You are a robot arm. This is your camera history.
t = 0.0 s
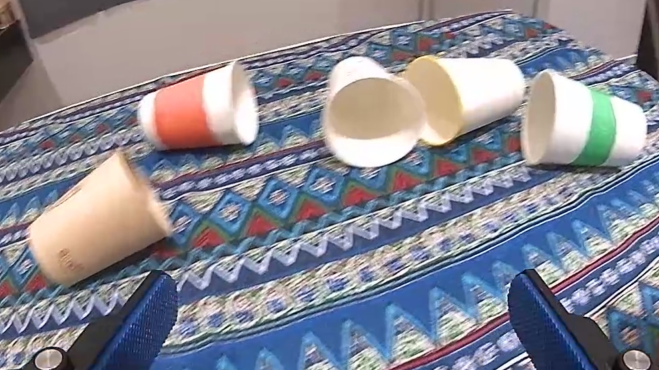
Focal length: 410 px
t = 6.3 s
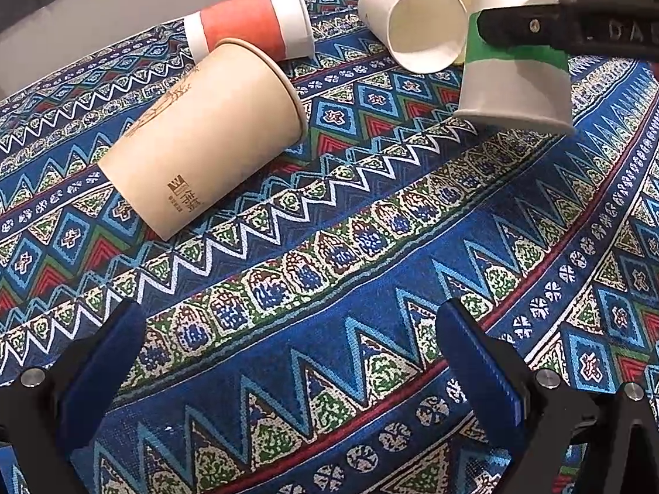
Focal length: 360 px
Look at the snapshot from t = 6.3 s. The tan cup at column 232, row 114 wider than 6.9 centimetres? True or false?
false
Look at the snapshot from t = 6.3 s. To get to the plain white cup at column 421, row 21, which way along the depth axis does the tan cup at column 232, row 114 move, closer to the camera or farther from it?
farther
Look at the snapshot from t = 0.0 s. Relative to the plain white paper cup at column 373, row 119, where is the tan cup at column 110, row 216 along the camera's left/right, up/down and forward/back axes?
left 16.1 centimetres / down 6.3 centimetres / back 8.9 centimetres
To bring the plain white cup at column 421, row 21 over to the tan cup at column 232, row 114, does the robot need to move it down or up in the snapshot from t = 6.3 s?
down
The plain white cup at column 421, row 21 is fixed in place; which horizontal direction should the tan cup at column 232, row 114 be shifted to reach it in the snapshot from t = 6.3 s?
right
